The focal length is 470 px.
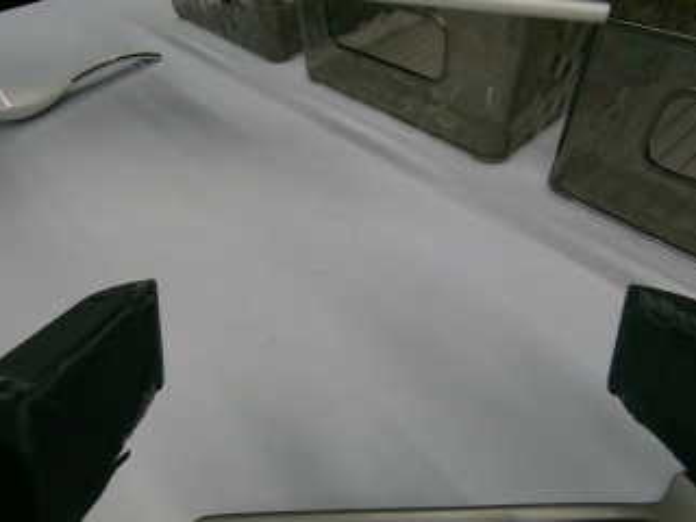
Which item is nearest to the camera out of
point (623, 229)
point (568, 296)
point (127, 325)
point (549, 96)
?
point (127, 325)

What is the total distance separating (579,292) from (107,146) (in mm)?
258

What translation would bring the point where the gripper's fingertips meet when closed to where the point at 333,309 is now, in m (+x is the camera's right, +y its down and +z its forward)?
(-0.011, 0.012, 0.067)

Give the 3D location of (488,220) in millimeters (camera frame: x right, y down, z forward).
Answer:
(61, -18, 207)

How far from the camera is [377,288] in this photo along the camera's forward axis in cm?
18.5

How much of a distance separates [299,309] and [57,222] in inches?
5.42

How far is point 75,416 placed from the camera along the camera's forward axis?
61 mm

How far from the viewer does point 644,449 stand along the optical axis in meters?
0.138

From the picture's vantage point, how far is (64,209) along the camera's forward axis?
235 mm

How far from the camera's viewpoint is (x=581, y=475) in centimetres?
13.4

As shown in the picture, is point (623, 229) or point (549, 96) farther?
point (549, 96)

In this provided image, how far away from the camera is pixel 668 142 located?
0.234 metres

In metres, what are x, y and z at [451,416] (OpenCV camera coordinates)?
(0.032, 0.048, 0.148)

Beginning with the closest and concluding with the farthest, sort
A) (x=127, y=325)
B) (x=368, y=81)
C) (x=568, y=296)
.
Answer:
(x=127, y=325) < (x=568, y=296) < (x=368, y=81)

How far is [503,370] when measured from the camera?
0.158 metres

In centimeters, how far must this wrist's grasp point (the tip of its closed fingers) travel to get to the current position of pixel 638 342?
5.4

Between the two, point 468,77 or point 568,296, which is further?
point 468,77

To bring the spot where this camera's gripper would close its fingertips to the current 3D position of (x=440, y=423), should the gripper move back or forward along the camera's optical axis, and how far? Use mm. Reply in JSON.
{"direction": "forward", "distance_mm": 34}

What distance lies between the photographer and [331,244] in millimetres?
203

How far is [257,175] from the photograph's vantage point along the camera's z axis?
0.792 feet

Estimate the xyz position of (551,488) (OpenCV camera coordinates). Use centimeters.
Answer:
(5.6, 6.3, 13.2)

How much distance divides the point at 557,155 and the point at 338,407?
14.3 cm

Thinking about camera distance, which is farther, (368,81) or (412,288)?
(368,81)

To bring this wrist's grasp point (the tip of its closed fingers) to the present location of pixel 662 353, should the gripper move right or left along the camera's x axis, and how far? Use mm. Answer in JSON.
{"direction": "right", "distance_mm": 42}

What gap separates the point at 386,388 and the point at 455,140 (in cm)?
13.8

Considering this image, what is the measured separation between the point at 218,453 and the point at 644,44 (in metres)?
0.191

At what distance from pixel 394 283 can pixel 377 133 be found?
10.7 centimetres
